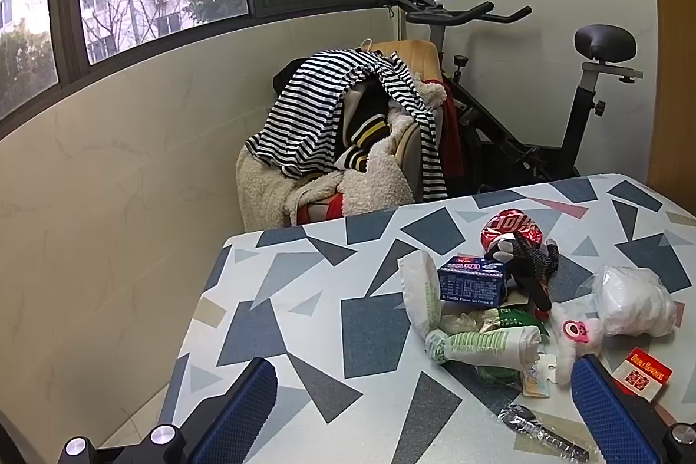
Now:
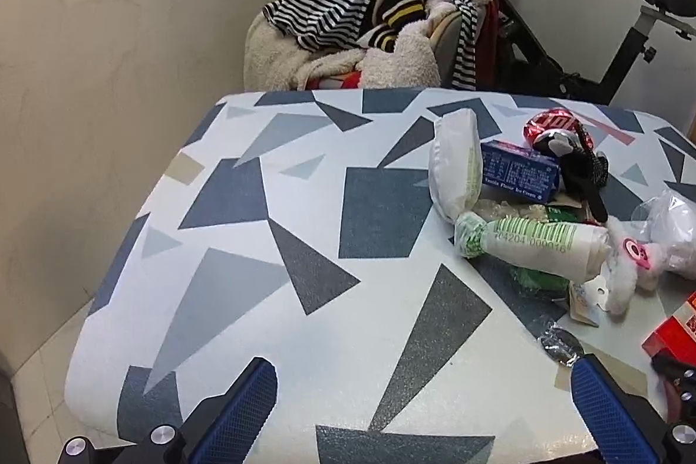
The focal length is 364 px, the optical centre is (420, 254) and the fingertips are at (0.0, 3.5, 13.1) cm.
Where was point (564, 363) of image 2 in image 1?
[520, 430]
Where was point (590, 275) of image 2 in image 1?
[527, 364]
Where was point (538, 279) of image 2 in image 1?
[492, 372]
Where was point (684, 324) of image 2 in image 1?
[622, 380]
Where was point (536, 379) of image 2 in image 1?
[498, 445]
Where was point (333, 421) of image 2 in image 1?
out of view
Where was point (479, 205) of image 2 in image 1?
[444, 321]
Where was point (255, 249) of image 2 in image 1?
[281, 378]
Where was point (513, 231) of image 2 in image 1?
[463, 343]
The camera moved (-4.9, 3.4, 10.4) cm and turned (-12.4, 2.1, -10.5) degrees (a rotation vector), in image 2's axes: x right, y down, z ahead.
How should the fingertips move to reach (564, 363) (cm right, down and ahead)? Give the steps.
In image 1: (520, 430)
Lens distortion: noticeable, but triangulation still works here
Without the rotation = (520, 430) rotated by (12.4, -2.1, 10.5) degrees = (475, 353)
Disparity in x = 475 - 564 = -89 px
Pixels from centre = 475 - 420 = 55 px
Depth = (focal length * move right - pixels from centre * move ahead) / disparity = (364 * (-4.9) - 55 * 10.4) / (-89) = (-1783.6 - 572) / (-89) = -2355.6 / (-89) = 26.5 cm
Right of the camera ≈ 11.5 cm
Down from the camera ≈ 8.7 cm
Offset = (right, down, depth) - fingertips = (11.5, 8.7, 26.5) - (0.0, 3.5, 13.1) = (11.5, 5.2, 13.4) cm
Between the fingers? no
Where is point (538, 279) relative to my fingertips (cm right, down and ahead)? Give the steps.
In image 1: (492, 372)
Lens distortion: small
Without the rotation = (492, 372) rotated by (12.4, -2.1, 10.5) degrees = (461, 299)
Disparity in x = 461 - 538 = -77 px
Pixels from centre = 461 - 420 = 41 px
Depth = (focal length * move right - pixels from centre * move ahead) / disparity = (364 * (-4.9) - 41 * 10.4) / (-77) = (-1783.6 - 426.4) / (-77) = -2210 / (-77) = 28.7 cm
Right of the camera ≈ 9.7 cm
Down from the camera ≈ 2.1 cm
Offset = (right, down, depth) - fingertips = (9.7, 2.1, 28.7) - (0.0, 3.5, 13.1) = (9.7, -1.4, 15.6) cm
Between the fingers? no
